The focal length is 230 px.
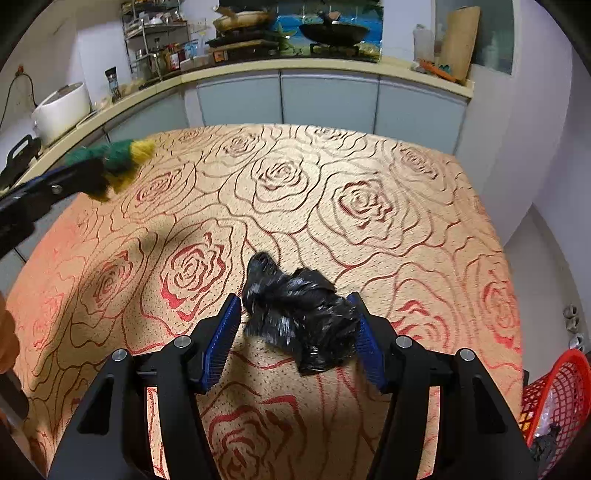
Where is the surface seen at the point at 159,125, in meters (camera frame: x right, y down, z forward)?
(-0.518, -0.452, 0.680)

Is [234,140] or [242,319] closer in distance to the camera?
[242,319]

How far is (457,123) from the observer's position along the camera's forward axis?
0.644 meters

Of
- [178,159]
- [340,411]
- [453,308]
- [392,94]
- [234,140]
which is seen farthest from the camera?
[392,94]

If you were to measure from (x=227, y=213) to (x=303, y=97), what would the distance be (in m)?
0.740

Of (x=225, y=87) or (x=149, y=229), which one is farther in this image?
(x=225, y=87)

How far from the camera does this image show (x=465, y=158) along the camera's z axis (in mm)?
669

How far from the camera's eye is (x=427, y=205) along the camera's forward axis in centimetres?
21.0

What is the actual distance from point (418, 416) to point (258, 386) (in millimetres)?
96

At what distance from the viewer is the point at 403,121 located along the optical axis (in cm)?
71.5

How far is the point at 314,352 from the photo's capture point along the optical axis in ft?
0.362

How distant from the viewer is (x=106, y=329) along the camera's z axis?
0.129 m

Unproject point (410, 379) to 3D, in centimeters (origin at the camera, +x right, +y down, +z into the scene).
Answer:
(3.8, 4.4, 5.7)

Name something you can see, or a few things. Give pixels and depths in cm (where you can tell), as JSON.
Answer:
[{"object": "crumpled black plastic bag", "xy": [299, 314], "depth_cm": 11.9}, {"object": "red mesh basket", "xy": [558, 391]}, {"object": "table", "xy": [332, 207], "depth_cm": 21.1}]

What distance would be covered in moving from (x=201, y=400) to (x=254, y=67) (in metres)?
0.940

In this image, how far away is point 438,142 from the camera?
0.734m

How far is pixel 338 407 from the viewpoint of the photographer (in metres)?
0.102

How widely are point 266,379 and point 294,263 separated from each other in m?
0.086
